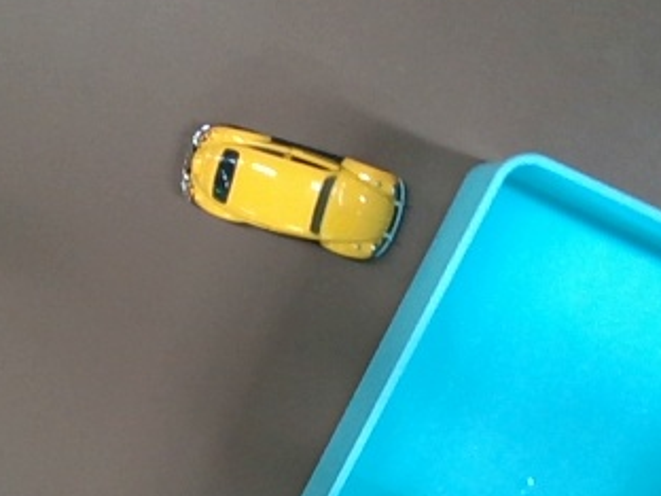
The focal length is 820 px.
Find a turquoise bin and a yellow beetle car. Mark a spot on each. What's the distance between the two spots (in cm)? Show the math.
Turquoise bin: at (617, 429), depth ≈ 44.5 cm
Yellow beetle car: at (251, 179), depth ≈ 40.1 cm
Offset across the image ≈ 23.8 cm
Depth offset = 44.5 - 40.1 = 4.4 cm
Total distance = sqrt(offset across the image^2 + depth offset^2) = sqrt(23.8^2 + 4.4^2) = 24.2 cm
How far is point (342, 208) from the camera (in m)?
0.401
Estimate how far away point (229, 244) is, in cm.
44.1
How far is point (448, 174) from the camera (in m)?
0.422
